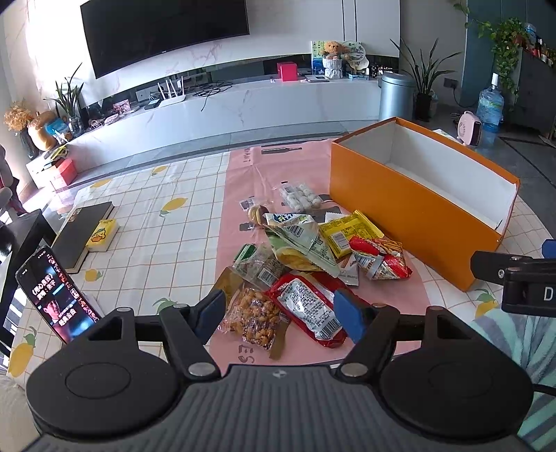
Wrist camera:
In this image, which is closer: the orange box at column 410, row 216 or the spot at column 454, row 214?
the spot at column 454, row 214
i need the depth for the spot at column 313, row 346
around 28.6 cm
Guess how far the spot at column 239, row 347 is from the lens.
around 29.0 cm
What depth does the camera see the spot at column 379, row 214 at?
around 38.9 cm
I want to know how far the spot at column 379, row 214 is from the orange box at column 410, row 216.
around 6.0 cm
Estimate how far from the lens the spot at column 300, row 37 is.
around 149.0 cm
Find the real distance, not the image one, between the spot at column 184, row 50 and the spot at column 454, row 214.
around 197.0 cm
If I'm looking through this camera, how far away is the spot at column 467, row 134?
around 141.1 cm
